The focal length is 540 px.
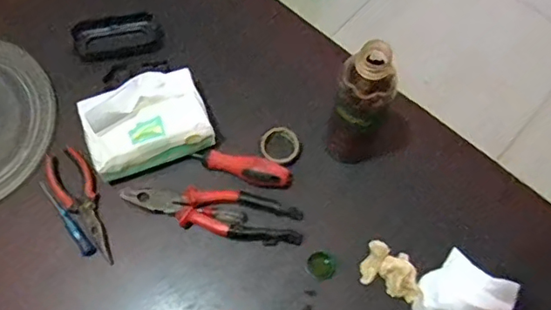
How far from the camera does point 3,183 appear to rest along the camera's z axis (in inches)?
26.03

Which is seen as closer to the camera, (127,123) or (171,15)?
(127,123)

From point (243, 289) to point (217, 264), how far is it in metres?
0.042

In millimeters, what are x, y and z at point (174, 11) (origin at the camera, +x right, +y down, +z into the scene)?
(-141, -201, 752)

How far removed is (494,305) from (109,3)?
0.634m

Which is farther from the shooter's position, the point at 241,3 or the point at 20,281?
the point at 241,3

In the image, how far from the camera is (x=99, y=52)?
2.369 ft

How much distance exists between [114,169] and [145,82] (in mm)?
107

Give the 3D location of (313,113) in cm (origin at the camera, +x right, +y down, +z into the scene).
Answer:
(4.9, -5.4, 69.7)

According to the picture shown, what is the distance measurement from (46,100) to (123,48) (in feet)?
0.394

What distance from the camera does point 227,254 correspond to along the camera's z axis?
0.623m

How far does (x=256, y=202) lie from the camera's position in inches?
25.21

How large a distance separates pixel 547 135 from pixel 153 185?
4.573 ft

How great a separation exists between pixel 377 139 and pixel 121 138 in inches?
12.08

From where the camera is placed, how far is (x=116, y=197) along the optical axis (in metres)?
0.637

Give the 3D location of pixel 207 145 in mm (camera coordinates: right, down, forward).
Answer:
(-82, -11, 646)

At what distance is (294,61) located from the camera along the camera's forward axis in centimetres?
71.8

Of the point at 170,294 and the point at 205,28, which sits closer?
the point at 170,294

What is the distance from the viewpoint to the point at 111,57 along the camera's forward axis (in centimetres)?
72.0

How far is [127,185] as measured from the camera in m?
0.643

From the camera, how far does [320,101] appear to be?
0.697m
